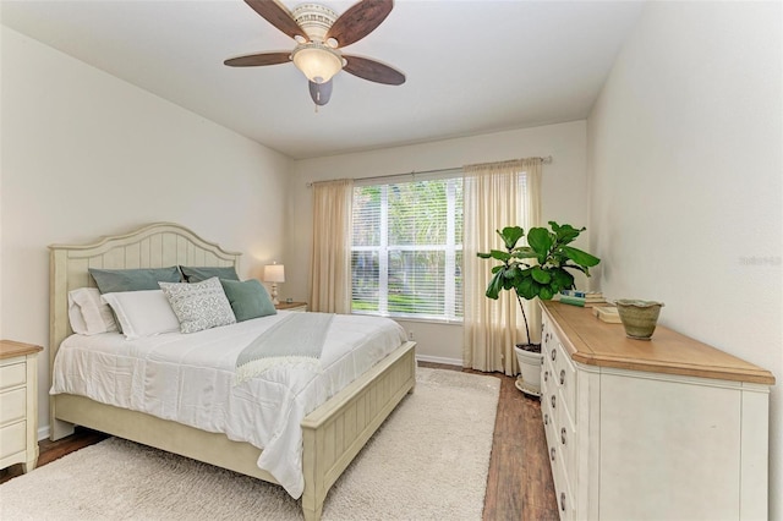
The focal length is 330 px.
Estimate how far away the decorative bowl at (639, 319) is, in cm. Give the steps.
Opposite edges: (614, 304), (663, 304)
Real size ≈ 18.2 cm
Apparent size = 663 − 614 = 49 px
Depth = focal length × real size / apparent size = 330 × 18.2 / 49 = 122.6 cm
